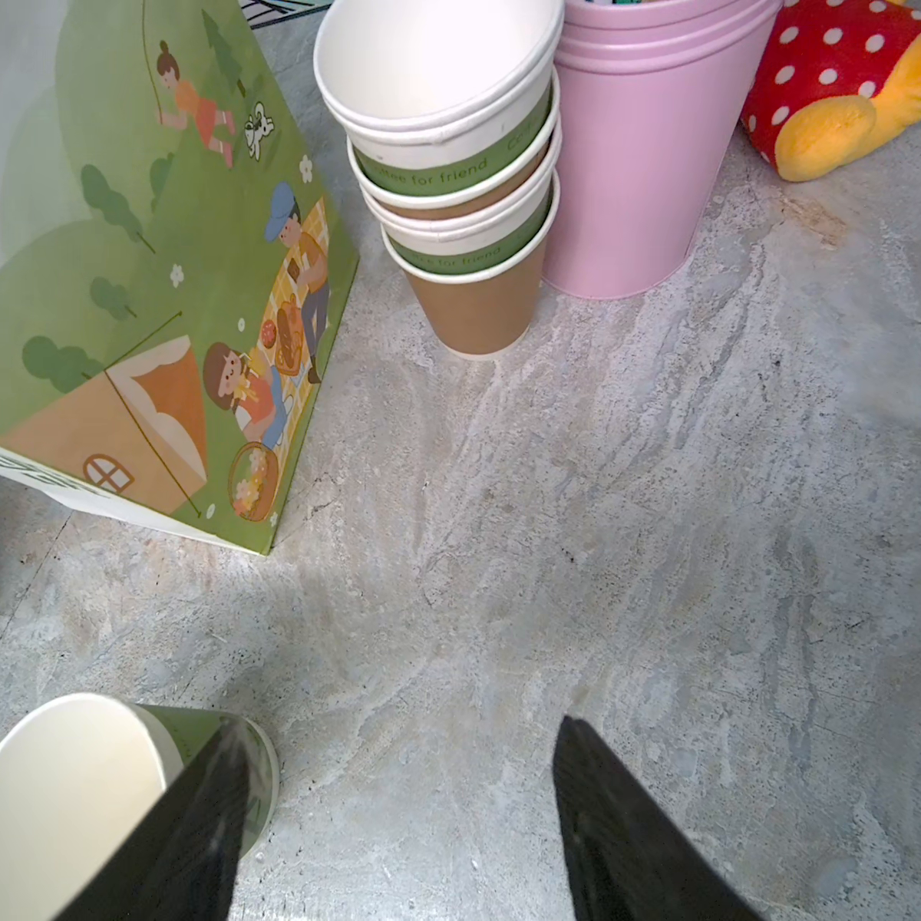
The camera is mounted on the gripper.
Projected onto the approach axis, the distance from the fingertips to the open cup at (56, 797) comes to 2.4 inches.
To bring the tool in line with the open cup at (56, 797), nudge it left.
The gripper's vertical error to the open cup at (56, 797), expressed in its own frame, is 4.3 inches down.
